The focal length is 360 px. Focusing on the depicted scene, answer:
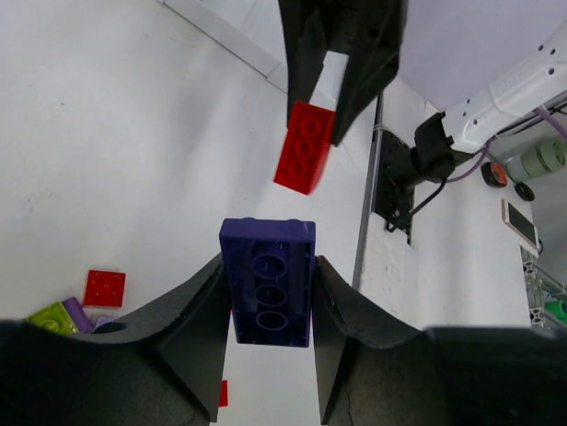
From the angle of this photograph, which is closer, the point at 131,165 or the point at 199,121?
the point at 131,165

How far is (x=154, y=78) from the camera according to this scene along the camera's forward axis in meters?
0.45

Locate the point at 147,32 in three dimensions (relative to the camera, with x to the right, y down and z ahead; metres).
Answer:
(-0.177, -0.235, 0.470)

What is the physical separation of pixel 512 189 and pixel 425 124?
22.62 inches

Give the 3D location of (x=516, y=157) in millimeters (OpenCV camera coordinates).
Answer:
(638, -152, 973)

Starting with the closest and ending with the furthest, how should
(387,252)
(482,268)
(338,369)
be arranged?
1. (338,369)
2. (387,252)
3. (482,268)

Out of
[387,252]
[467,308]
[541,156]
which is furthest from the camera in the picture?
[541,156]

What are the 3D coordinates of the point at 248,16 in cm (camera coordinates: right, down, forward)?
(-5.8, -32.2, 59.2)

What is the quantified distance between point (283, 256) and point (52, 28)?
1.438 ft

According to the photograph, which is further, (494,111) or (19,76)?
(494,111)

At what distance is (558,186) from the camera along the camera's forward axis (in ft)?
3.63

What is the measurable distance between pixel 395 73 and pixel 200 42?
34.6 cm

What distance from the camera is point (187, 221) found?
1.338 ft

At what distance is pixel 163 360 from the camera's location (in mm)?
65

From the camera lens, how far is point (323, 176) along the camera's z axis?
0.56 meters

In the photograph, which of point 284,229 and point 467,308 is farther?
point 467,308

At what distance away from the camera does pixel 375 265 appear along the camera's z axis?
554mm

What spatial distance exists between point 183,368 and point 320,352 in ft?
0.13

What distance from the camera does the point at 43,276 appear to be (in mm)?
313

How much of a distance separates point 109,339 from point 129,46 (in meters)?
0.47

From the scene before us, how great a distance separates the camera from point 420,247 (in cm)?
65.5

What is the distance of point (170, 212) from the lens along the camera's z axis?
40.1 centimetres

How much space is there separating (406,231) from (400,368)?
625mm
